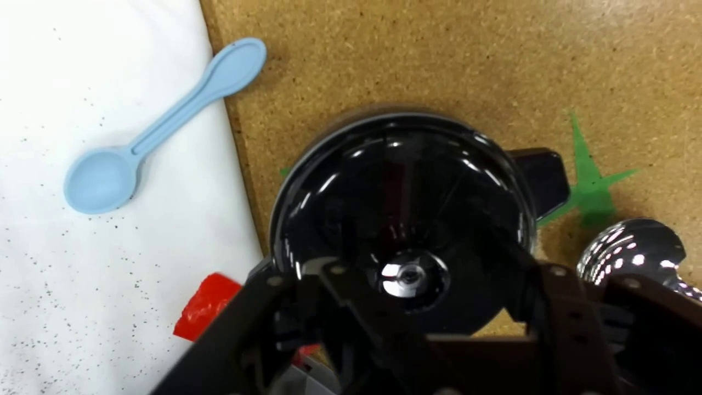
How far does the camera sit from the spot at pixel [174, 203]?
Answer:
0.234 m
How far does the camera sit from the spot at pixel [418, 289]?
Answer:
0.166 m
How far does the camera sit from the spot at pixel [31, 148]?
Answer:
0.223 m
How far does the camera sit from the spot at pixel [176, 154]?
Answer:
0.222 m
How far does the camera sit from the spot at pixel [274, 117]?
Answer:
0.225 m
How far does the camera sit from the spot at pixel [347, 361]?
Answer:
0.088 m
